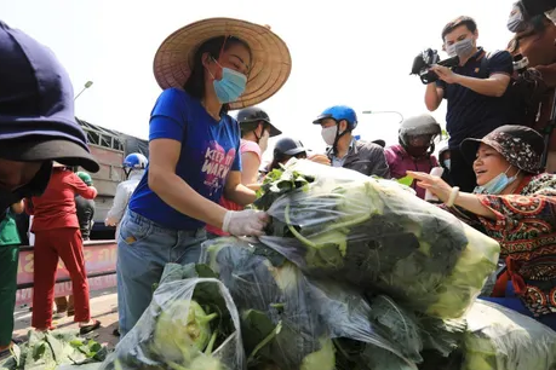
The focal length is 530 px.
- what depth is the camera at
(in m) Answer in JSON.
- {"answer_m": 3.14}
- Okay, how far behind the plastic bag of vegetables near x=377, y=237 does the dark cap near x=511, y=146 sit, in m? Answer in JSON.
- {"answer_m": 0.94}
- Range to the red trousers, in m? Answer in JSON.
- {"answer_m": 4.05}
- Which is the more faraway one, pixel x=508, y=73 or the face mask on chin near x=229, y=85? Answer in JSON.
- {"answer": "pixel x=508, y=73"}
